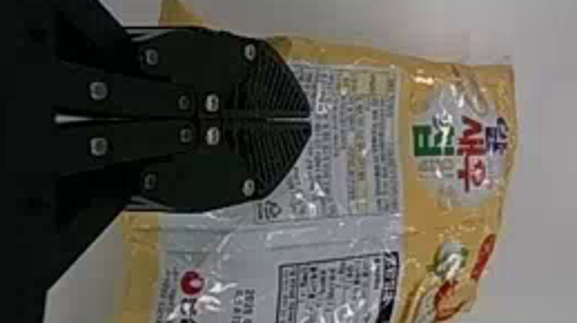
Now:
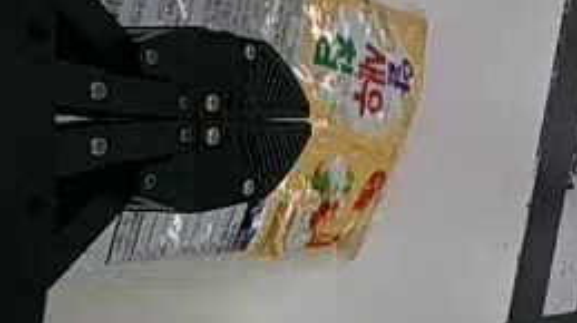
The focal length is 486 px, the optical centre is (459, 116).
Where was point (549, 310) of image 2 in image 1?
out of view
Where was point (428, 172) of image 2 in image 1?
[497, 272]
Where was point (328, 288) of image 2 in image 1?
out of view
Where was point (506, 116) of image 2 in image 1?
out of view
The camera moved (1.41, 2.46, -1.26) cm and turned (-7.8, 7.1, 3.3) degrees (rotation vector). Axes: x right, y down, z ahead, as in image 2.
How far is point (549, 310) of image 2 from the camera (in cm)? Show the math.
Same point in image 1: out of view, so can't triangulate
Depth ≈ 235.4 cm
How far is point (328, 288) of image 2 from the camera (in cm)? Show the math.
Same point in image 1: out of view, so can't triangulate
Depth ≈ 36.0 cm
